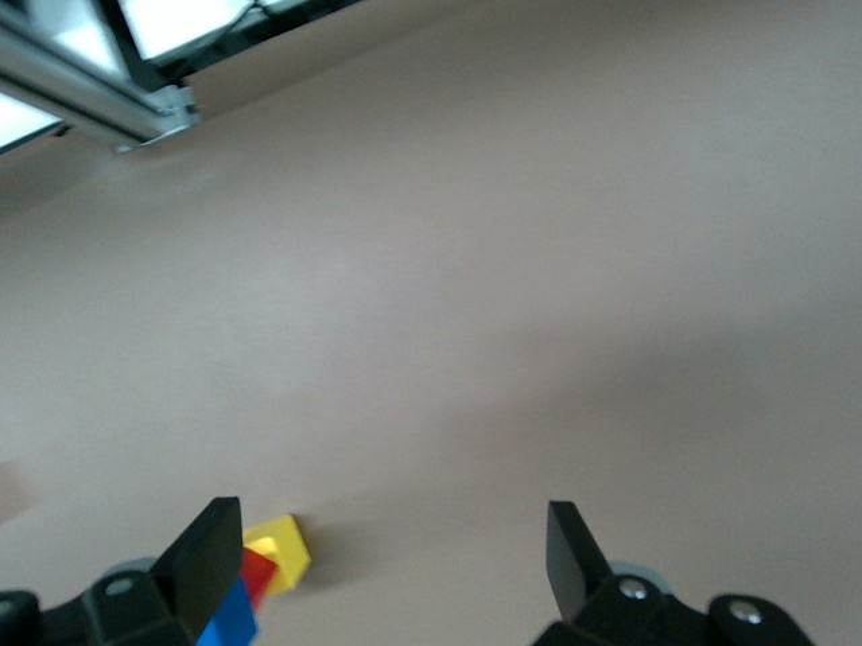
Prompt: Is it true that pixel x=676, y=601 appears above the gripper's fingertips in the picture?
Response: no

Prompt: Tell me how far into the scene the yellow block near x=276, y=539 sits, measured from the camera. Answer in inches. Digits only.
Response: 17.7

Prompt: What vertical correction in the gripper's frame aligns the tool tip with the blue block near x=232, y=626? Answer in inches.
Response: 6.5 down

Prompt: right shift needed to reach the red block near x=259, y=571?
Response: no

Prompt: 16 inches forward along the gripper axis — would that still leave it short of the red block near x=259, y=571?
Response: no

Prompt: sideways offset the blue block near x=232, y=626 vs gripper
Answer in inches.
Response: 4.9 to the left

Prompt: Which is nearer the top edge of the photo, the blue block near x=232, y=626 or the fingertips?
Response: the fingertips

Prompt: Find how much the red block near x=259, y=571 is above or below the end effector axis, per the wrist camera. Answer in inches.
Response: 6.7 down

